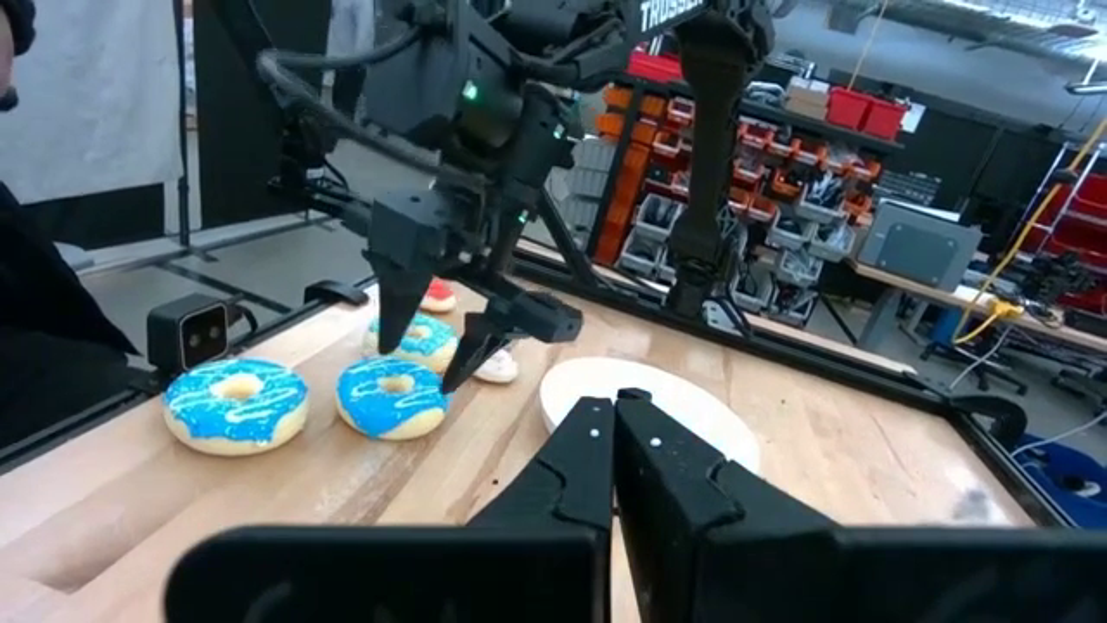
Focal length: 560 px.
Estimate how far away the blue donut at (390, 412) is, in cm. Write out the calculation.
Actual size ≈ 7.9 cm
Edge pixels: (338, 398), (448, 398)
Apparent size = 448 - 338 = 110 px
Distance = focal length * actual size / apparent size = 560 * 7.9 / 110 = 40.2 cm
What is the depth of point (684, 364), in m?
0.674
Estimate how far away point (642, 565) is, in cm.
7.9
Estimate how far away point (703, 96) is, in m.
0.572
